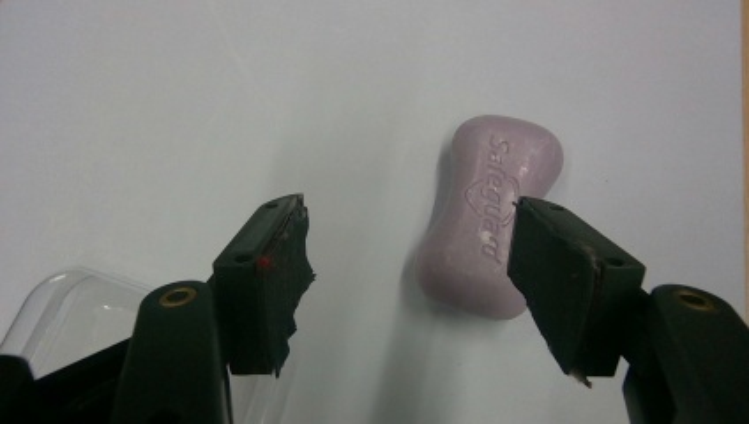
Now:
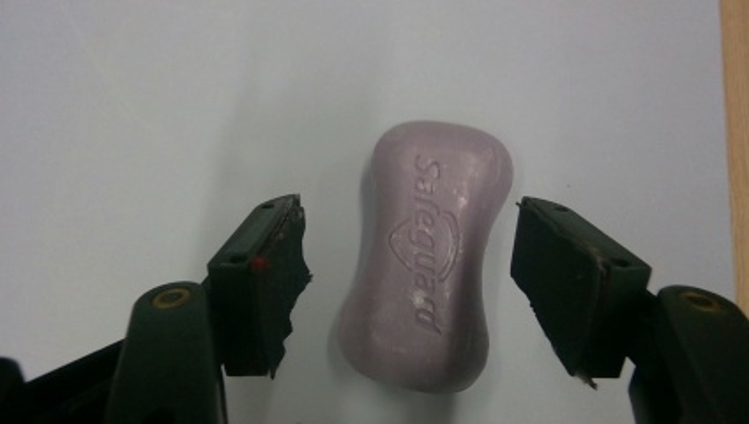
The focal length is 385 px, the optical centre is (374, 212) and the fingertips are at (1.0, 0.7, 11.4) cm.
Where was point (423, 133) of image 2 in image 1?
[496, 122]
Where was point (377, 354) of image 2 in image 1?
[448, 275]
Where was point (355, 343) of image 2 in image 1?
[432, 266]
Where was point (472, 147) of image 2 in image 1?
[534, 134]
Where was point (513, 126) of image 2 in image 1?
[565, 130]
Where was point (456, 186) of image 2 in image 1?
[520, 159]
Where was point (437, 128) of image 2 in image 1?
[507, 120]
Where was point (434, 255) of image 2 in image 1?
[499, 207]
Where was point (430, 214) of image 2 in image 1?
[498, 178]
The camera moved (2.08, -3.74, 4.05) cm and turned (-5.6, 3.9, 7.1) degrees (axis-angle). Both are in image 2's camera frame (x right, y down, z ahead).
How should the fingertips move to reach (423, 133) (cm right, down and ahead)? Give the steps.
Same point in image 1: (496, 122)
Lens distortion: small
Corrected for the turn = (496, 122) rotated by (5.6, -3.9, -7.1) degrees = (457, 70)
Disparity in y = 70 - 133 = -63 px
Pixels from centre = 70 - 212 = -142 px
Depth = (focal length · move down - pixels from centre · move ahead) / disparity = (385 · (-3.74) - (-142) · 4.05) / (-63) = (-1439.9 - (-575.1)) / (-63) = -864.8 / (-63) = 13.7 cm
Right of the camera = (x - centre x) · depth / focal length = (423 - 374) · 13.7 / 385 = 1.7 cm
Down from the camera = (y - centre y) · depth / focal length = (133 - 212) · 13.7 / 385 = -2.8 cm
Offset = (right, down, depth) - fingertips = (1.7, -2.8, 13.7) - (1.0, 0.7, 11.4) = (0.7, -3.5, 2.3) cm
Between the fingers? no
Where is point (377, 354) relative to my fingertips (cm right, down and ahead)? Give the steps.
Same point in image 1: (448, 275)
Lens distortion: small
Corrected for the turn = (448, 275) rotated by (5.6, -3.9, -7.1) degrees = (425, 229)
Disparity in y = 229 - 354 = -125 px
Pixels from centre = 229 - 212 = 17 px
Depth = (focal length · move down - pixels from centre · move ahead) / disparity = (385 · (-3.74) - 17 · 4.05) / (-125) = (-1439.9 - 68.85) / (-125) = -1508.75 / (-125) = 12.1 cm
Right of the camera = (x - centre x) · depth / focal length = (377 - 374) · 12.1 / 385 = 0.1 cm
Down from the camera = (y - centre y) · depth / focal length = (354 - 212) · 12.1 / 385 = 4.5 cm
Offset = (right, down, depth) - fingertips = (0.1, 4.5, 12.1) - (1.0, 0.7, 11.4) = (-0.9, 3.8, 0.7) cm
Between the fingers? no
